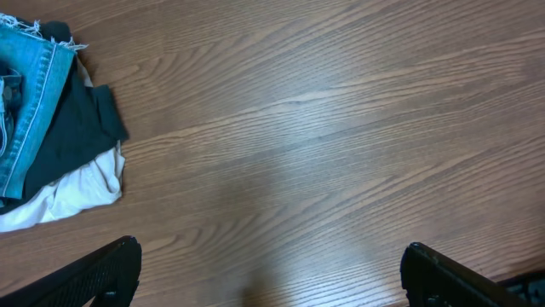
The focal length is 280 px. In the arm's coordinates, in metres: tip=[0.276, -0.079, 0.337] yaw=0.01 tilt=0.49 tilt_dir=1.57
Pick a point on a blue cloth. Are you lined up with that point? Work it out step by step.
Blue cloth: pixel (32, 55)
Going straight down, the gripper lands at: (272, 183)
Offset right in the picture ~ -0.315 m
Offset up in the picture ~ 0.171 m
Picture right, in the arm's axes = (cos(yaw), sin(yaw)) = (cos(0.01), sin(0.01)) = (1.000, 0.010)
Picture up, in the arm's axes = (-sin(yaw), cos(yaw)) = (-0.010, 1.000)
Move = offset right * picture right + offset up * picture up = -0.315 * (1.000, 0.010) + 0.171 * (-0.010, 1.000) = (-0.317, 0.168) m
Target = tip + move = (0.276, -0.079) + (-0.317, 0.168) = (-0.041, 0.089) m
Length of the move = sqrt((-0.317)**2 + 0.168**2) = 0.359 m
Lined up (within 0.02 m)? 0.359 >= 0.02, so no
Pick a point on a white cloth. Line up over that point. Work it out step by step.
White cloth: pixel (88, 188)
Going straight down, the gripper lands at: (272, 183)
Offset right in the picture ~ -0.275 m
Offset up in the picture ~ -0.006 m
Picture right, in the arm's axes = (cos(yaw), sin(yaw)) = (cos(0.01), sin(0.01)) = (1.000, 0.010)
Picture up, in the arm's axes = (-sin(yaw), cos(yaw)) = (-0.010, 1.000)
Move = offset right * picture right + offset up * picture up = -0.275 * (1.000, 0.010) + (-0.006) * (-0.010, 1.000) = (-0.275, -0.009) m
Target = tip + move = (0.276, -0.079) + (-0.275, -0.009) = (0.001, -0.088) m
Length of the move = sqrt((-0.275)**2 + (-0.009)**2) = 0.275 m
Already lined up (within 0.02 m)? 0.275 >= 0.02, so no
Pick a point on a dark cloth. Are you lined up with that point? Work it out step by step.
Dark cloth: pixel (86, 131)
Going straight down, the gripper lands at: (272, 183)
Offset right in the picture ~ -0.269 m
Offset up in the picture ~ 0.077 m
Picture right, in the arm's axes = (cos(yaw), sin(yaw)) = (cos(0.01), sin(0.01)) = (1.000, 0.010)
Picture up, in the arm's axes = (-sin(yaw), cos(yaw)) = (-0.010, 1.000)
Move = offset right * picture right + offset up * picture up = -0.269 * (1.000, 0.010) + 0.077 * (-0.010, 1.000) = (-0.270, 0.074) m
Target = tip + move = (0.276, -0.079) + (-0.270, 0.074) = (0.006, -0.005) m
Length of the move = sqrt((-0.270)**2 + 0.074**2) = 0.280 m
Lined up (within 0.02 m)? 0.280 >= 0.02, so no
